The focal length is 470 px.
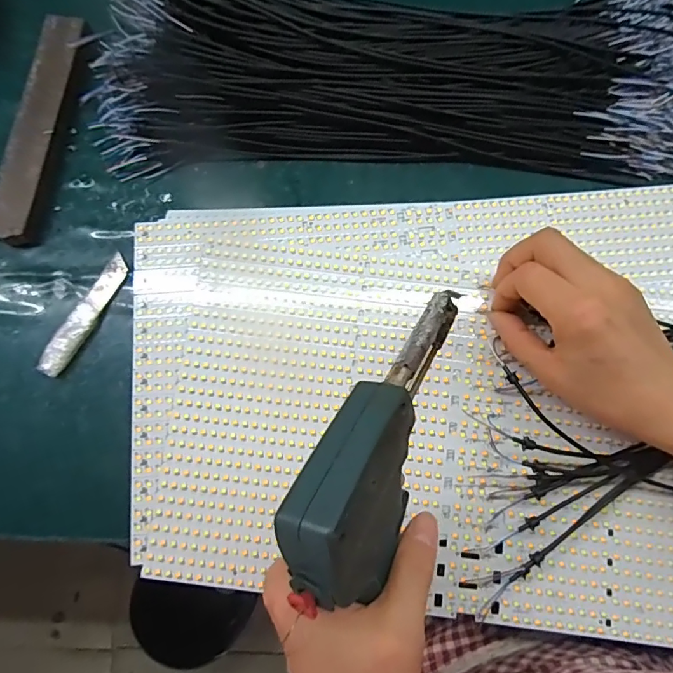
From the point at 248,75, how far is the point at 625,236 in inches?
12.07

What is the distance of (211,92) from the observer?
373 millimetres

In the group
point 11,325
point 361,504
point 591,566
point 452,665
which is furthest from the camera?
point 11,325

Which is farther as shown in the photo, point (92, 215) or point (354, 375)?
point (92, 215)

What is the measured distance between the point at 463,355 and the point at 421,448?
0.070m

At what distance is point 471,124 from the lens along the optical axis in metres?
0.374

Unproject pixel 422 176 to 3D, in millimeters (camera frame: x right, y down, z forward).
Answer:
(72, -132, 391)

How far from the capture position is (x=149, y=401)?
12.79 inches

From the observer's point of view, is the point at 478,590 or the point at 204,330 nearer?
the point at 478,590

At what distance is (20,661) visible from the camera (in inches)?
37.82

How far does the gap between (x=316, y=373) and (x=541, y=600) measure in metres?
0.204

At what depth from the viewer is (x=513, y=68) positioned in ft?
1.184

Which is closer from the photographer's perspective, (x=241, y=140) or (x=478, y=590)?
(x=478, y=590)

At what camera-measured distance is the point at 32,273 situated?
39.3 centimetres

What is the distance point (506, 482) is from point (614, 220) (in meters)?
0.205

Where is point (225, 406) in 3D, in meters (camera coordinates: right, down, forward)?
(-0.075, 0.048, 0.321)

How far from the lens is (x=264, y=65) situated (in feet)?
1.203

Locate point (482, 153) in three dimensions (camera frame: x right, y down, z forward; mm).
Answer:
(120, -149, 383)

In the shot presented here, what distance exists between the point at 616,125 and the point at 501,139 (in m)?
0.093

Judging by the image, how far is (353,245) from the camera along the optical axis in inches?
13.50

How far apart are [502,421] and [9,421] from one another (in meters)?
0.367

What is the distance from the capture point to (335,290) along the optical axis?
335 mm

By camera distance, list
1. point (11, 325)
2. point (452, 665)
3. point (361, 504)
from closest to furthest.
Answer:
point (361, 504), point (452, 665), point (11, 325)
